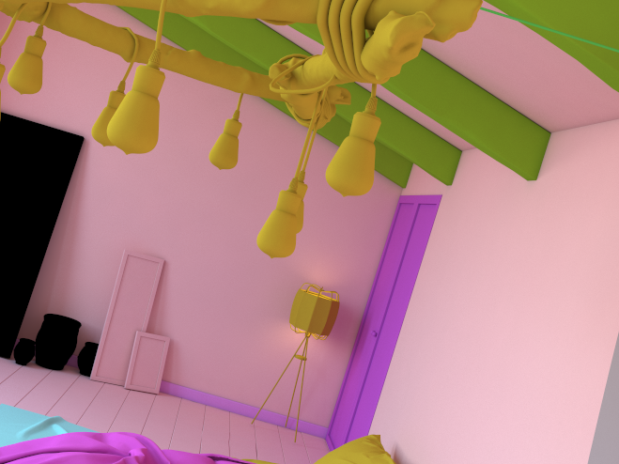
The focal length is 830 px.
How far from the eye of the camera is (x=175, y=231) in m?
8.22

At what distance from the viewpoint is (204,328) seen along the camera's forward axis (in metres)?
8.29

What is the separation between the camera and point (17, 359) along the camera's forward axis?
7607 mm

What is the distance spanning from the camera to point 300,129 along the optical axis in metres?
8.30

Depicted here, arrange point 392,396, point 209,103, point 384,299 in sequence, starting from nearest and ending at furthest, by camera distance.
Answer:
point 392,396 < point 384,299 < point 209,103

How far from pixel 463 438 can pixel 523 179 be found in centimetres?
154

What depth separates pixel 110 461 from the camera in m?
4.79

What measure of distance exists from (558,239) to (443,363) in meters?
1.50

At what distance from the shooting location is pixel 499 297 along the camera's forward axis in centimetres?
476

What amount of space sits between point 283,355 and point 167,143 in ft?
7.91

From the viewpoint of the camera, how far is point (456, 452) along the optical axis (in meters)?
4.67

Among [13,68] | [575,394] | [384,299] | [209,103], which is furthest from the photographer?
[209,103]

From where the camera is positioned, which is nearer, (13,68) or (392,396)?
(13,68)

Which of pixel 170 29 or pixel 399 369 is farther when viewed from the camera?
pixel 170 29

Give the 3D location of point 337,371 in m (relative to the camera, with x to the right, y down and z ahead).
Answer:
(0.28, 1.41, 8.43)

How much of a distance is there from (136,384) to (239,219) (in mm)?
1898

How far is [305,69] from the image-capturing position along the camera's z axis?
6.64 feet

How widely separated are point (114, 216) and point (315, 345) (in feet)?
7.81

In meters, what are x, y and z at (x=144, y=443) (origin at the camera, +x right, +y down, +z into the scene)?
(-1.04, 1.33, 5.18)

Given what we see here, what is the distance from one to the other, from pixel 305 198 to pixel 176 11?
6.65 m

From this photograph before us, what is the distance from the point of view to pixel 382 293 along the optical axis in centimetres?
793

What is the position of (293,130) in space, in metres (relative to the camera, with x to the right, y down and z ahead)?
(-0.16, -1.01, 8.30)

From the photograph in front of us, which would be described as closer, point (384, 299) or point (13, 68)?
point (13, 68)
